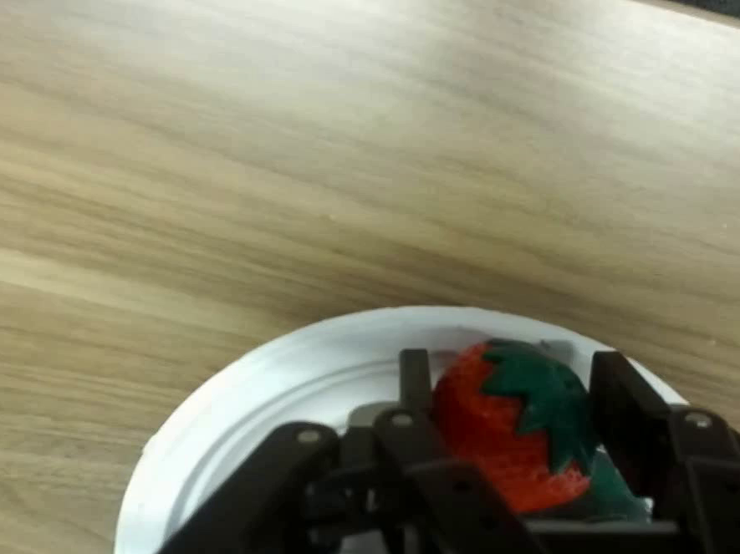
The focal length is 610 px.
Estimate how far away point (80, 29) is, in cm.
18.0
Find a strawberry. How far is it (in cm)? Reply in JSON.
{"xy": [512, 420], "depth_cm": 14.7}
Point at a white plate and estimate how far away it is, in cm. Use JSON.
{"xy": [322, 370], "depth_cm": 19.1}
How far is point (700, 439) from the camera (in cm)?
11.8
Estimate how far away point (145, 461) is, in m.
0.196
